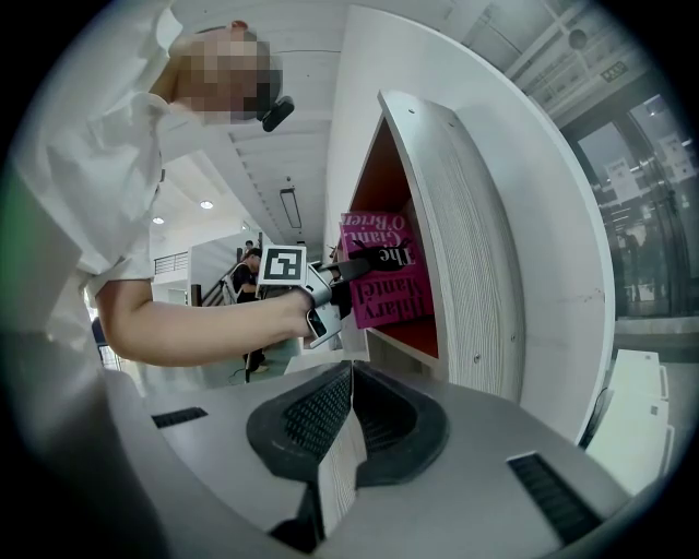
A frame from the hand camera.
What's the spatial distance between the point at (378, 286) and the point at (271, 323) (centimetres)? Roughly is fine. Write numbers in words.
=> nineteen centimetres
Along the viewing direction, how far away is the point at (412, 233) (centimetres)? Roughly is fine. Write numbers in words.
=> thirty-five centimetres
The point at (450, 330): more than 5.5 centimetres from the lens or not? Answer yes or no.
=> yes
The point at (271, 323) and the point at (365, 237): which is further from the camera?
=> the point at (365, 237)
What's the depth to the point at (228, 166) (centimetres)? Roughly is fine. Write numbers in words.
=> one hundred forty-two centimetres
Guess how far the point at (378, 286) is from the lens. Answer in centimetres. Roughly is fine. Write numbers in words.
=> thirty centimetres
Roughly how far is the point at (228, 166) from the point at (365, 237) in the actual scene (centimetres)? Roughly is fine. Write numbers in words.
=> two hundred seventeen centimetres
